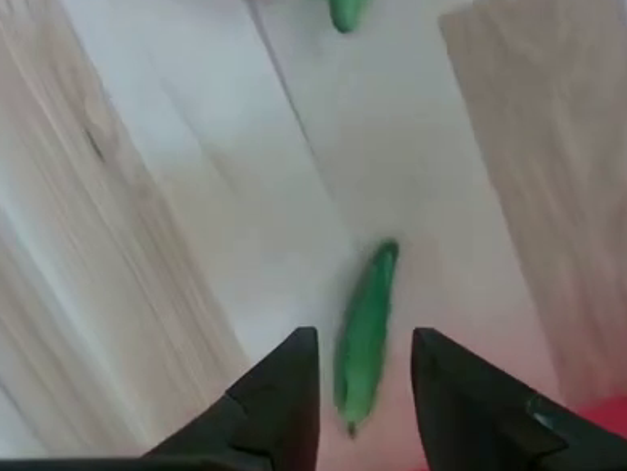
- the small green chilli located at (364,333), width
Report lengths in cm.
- 1.3 centimeters
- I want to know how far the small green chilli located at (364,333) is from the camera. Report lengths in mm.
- 152 millimeters
